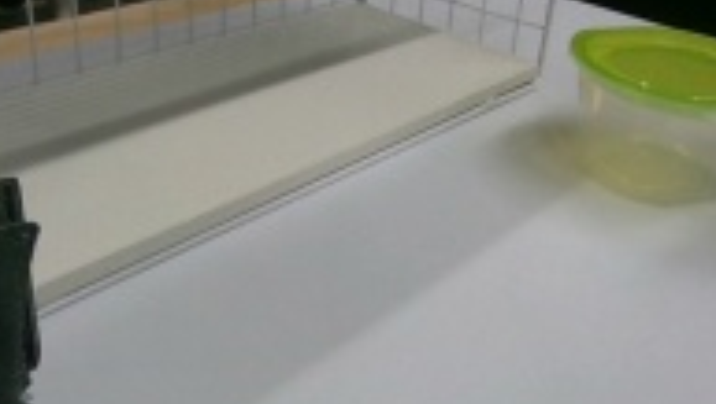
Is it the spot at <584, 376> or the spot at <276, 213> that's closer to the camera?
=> spot at <584, 376>
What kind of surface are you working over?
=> A smooth, pale white-grey tabletop
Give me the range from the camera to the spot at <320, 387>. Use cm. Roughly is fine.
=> 27
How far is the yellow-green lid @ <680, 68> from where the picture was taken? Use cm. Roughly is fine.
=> 39
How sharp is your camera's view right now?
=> The image is soft and somewhat blurry, with little fine detail.
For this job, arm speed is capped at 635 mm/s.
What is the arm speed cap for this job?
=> 635 mm/s
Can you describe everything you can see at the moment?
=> A wire-sided rack or basket with a flat off-white panel in it stretches across the upper left of a pale surface. At the right is a clear plastic tub with a green lid, partly cut off by the frame. A dark object, possibly part of the gripper, shows at the left edge, and soft shadows fall across the surface.
